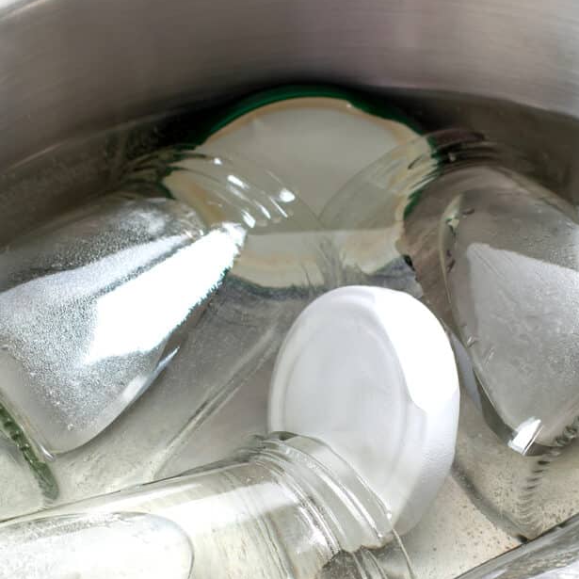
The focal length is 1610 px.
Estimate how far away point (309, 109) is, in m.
0.549
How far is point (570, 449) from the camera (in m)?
0.451
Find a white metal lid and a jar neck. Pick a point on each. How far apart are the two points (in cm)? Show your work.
White metal lid: pixel (372, 393), depth ≈ 45.8 cm
Jar neck: pixel (327, 490), depth ≈ 43.6 cm
Gap across the image ≈ 2.9 cm
Depth gap = 45.8 − 43.6 = 2.2 cm
Straight-line distance = √(gap across the image² + depth gap²) = √(2.9² + 2.2²) = 3.6 cm
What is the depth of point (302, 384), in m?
0.482
